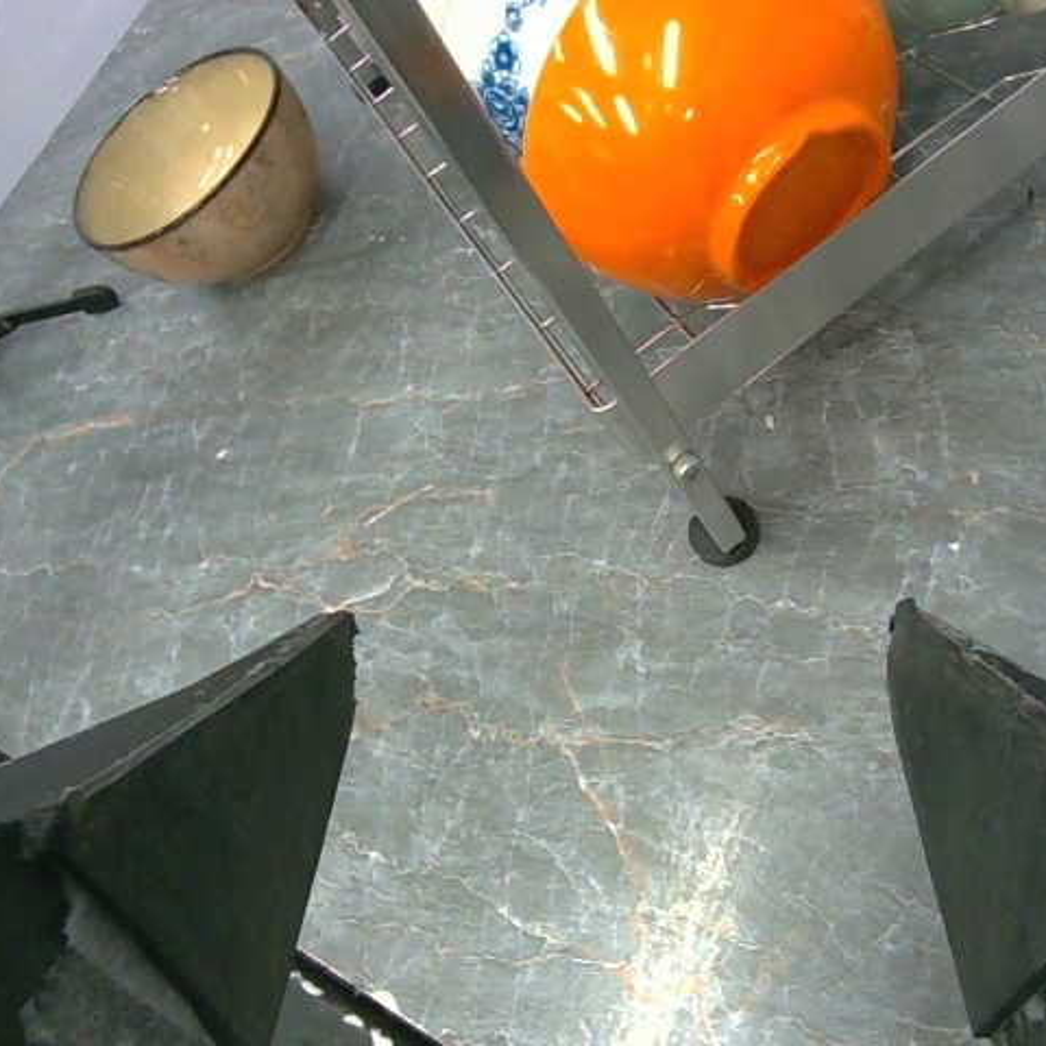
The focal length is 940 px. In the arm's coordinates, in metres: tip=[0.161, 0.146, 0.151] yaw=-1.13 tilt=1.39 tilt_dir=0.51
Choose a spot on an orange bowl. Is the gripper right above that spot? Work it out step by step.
Orange bowl: pixel (713, 103)
Spot straight below the gripper: (826, 806)
Offset right in the image: about 0.015 m (as if seen from straight overhead; perspective puts the point's pixel left of the landing spot)
Offset up in the image: about 0.143 m
Image right, in the arm's axes = (cos(yaw), sin(yaw)) = (cos(-1.13), sin(-1.13)) = (0.427, -0.904)
Image up, in the arm's axes = (-sin(yaw), cos(yaw)) = (0.904, 0.427)
Move = offset right * image right + offset up * image up = 0.015 * (0.427, -0.904) + 0.143 * (0.904, 0.427) = (0.136, 0.048) m
New position = tip + move = (0.161, 0.146) + (0.136, 0.048) = (0.297, 0.194) m
Distance to move = sqrt(0.136^2 + 0.048^2) = 0.144 m
Lined up (within 0.02 m)? 0.144 >= 0.02, so no
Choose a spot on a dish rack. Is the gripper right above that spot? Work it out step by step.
Dish rack: pixel (604, 332)
Spot straight below the gripper: (826, 806)
Offset right in the image: about -0.015 m
Offset up in the image: about 0.083 m
Image right, in the arm's axes = (cos(yaw), sin(yaw)) = (cos(-1.13), sin(-1.13)) = (0.427, -0.904)
Image up, in the arm's axes = (-sin(yaw), cos(yaw)) = (0.904, 0.427)
Move = offset right * image right + offset up * image up = -0.015 * (0.427, -0.904) + 0.083 * (0.904, 0.427) = (0.069, 0.049) m
New position = tip + move = (0.161, 0.146) + (0.069, 0.049) = (0.230, 0.195) m
Distance to move = sqrt(0.069^2 + 0.049^2) = 0.085 m
Lined up (within 0.02 m)? 0.085 >= 0.02, so no
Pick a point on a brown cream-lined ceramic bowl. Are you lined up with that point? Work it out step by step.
Brown cream-lined ceramic bowl: pixel (221, 219)
Spot straight below the gripper: (826, 806)
Offset right in the image: about -0.242 m
Offset up in the image: about 0.275 m
Image right, in the arm's axes = (cos(yaw), sin(yaw)) = (cos(-1.13), sin(-1.13)) = (0.427, -0.904)
Image up, in the arm's axes = (-sin(yaw), cos(yaw)) = (0.904, 0.427)
Move = offset right * image right + offset up * image up = -0.242 * (0.427, -0.904) + 0.275 * (0.904, 0.427) = (0.145, 0.336) m
New position = tip + move = (0.161, 0.146) + (0.145, 0.336) = (0.306, 0.482) m
Distance to move = sqrt(0.145^2 + 0.336^2) = 0.366 m
Lined up (within 0.02 m)? 0.366 >= 0.02, so no
